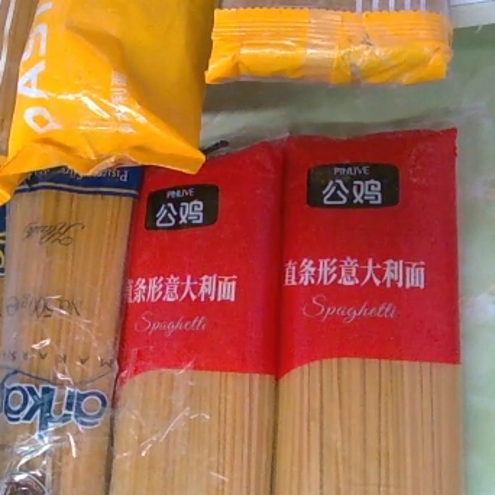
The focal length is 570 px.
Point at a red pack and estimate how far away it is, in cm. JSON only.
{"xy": [371, 291], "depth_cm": 23.4}
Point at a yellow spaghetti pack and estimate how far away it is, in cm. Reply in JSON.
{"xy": [117, 49], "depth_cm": 20.5}
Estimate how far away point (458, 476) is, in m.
0.22
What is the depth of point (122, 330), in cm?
26.9
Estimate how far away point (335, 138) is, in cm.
26.6
